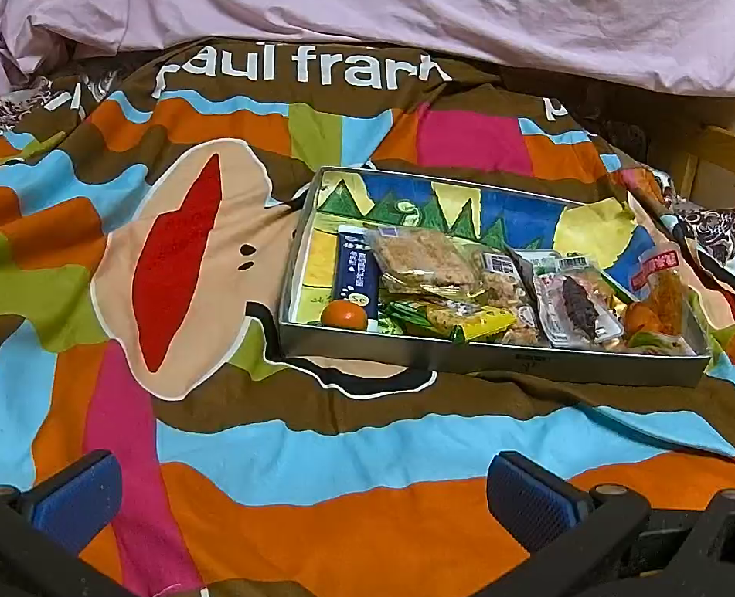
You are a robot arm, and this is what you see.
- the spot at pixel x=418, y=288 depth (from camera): 18 inches
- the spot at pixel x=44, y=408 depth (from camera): 11 inches
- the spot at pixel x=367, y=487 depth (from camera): 11 inches
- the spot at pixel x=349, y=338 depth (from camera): 16 inches
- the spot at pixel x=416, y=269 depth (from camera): 18 inches
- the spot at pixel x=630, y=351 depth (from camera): 16 inches
